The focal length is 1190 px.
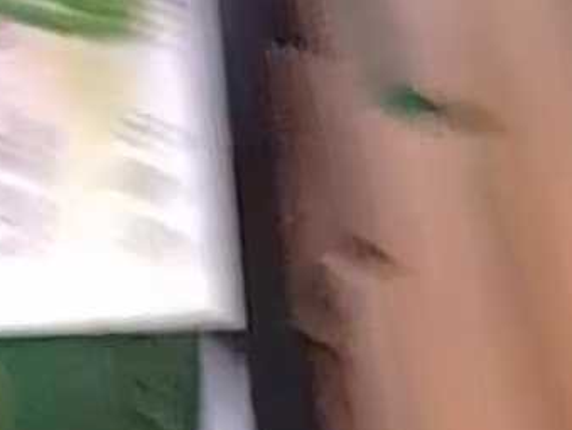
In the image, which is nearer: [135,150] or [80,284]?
[80,284]

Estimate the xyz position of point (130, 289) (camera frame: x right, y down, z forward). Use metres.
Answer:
(-0.084, 0.040, 0.641)

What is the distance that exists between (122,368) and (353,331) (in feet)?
0.898

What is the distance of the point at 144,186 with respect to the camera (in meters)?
0.697

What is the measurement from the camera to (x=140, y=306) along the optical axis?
627 millimetres

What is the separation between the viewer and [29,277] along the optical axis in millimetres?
641

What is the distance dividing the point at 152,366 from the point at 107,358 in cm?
2.7

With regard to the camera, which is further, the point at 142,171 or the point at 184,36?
the point at 184,36

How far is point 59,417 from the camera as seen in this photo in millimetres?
697

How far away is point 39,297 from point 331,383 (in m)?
0.320

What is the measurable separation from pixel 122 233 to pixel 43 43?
0.165 metres

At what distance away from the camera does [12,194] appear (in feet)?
2.263

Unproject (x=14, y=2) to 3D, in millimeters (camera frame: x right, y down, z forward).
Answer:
(-182, -142, 797)

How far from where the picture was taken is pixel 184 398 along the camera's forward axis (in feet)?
2.254

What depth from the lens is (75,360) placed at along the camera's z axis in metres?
0.644

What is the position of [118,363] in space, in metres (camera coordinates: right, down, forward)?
(-0.092, 0.082, 0.652)

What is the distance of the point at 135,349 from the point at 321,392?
0.914 feet

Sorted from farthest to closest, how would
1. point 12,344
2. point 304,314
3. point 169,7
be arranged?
1. point 304,314
2. point 169,7
3. point 12,344

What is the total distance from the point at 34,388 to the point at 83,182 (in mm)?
124

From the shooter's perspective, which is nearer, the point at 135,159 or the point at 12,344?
the point at 12,344

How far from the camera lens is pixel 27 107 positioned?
2.389 feet

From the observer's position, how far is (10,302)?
2.068ft

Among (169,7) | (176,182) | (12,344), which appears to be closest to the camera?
(12,344)
